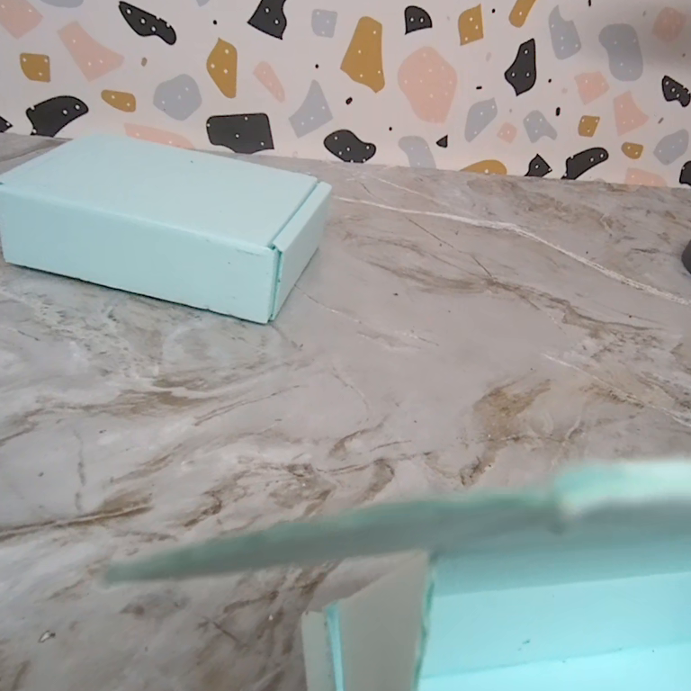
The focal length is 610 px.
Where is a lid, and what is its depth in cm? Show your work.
Pixel: (221, 196)
Opposite edges: (40, 156), (294, 213)
Span in pixels = sqrt((294 - 40)^2 + (213 - 156)^2) = 260 px
True span: about 14.6 cm
Distance from the camera = focal length * true span / span in pixels = 610 * 14.6 / 260 = 34.3 cm
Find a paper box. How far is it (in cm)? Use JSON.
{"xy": [167, 223], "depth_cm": 31.0}
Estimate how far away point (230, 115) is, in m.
0.537
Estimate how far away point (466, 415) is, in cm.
30.1
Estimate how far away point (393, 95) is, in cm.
55.9
